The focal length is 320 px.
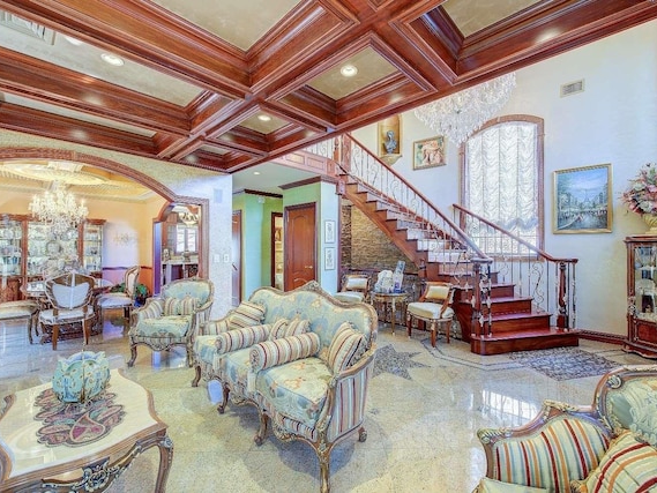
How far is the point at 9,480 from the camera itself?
1.37 metres

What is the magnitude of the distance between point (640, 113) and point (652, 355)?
3.43m

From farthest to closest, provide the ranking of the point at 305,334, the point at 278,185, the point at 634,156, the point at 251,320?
the point at 278,185 → the point at 634,156 → the point at 251,320 → the point at 305,334

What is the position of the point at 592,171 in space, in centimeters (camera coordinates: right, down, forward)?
(424, -120, 488)

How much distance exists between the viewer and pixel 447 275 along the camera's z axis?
5147 mm

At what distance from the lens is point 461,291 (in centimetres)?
484

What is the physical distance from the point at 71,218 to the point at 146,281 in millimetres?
2479

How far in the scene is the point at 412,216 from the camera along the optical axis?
6531 millimetres

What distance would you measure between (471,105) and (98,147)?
192 inches

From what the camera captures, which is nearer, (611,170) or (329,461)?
(329,461)

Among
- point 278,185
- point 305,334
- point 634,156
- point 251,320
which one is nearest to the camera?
point 305,334

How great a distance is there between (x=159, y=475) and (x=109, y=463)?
36 cm

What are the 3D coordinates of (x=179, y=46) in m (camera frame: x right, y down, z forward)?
(-0.97, -1.31, 2.10)

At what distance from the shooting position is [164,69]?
2.22 metres

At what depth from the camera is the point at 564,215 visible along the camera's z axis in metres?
5.16

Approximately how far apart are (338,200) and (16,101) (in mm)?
4637

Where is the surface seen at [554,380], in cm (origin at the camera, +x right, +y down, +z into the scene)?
(248, 147, 336)

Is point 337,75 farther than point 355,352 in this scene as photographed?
Yes

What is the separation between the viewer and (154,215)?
8528 mm

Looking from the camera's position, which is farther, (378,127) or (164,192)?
(378,127)

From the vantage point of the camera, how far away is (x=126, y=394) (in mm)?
2060

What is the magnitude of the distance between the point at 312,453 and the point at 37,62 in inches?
142

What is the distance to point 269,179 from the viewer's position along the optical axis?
6293mm
